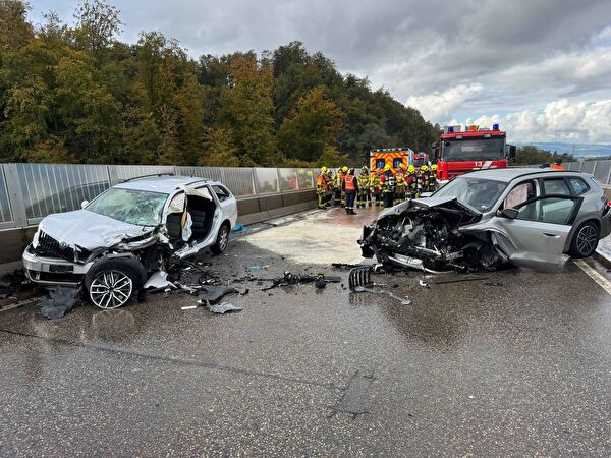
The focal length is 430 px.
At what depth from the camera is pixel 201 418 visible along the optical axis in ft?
10.2

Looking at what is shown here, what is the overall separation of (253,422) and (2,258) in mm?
5667

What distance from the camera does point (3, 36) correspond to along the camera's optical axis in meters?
33.3

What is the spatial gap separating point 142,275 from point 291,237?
19.7ft

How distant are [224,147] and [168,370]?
41879 millimetres

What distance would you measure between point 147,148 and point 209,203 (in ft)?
111

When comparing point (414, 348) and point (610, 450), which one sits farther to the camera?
point (414, 348)

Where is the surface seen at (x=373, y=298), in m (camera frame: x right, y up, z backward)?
(0.96, -0.99, -6.04)

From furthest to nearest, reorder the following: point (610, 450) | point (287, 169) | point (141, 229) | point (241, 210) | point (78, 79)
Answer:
point (78, 79)
point (287, 169)
point (241, 210)
point (141, 229)
point (610, 450)

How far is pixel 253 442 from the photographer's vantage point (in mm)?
2838

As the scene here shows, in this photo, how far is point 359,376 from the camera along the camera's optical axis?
3.72 meters

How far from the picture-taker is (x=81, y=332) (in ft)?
15.9

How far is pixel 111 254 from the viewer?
573 cm

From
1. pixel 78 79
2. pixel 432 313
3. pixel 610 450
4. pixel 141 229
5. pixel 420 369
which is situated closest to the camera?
pixel 610 450

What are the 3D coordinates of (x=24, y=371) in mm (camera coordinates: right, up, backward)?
(-2564, -1307, -3908)

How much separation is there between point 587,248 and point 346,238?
5323mm

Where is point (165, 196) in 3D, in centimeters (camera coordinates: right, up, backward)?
(-246, 56, -752)

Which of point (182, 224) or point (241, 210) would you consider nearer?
point (182, 224)

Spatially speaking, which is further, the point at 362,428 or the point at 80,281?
the point at 80,281

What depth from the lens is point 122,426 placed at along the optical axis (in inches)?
120

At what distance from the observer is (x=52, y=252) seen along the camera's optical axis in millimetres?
5723

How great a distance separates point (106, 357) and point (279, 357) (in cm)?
170

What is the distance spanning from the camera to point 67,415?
10.5 feet
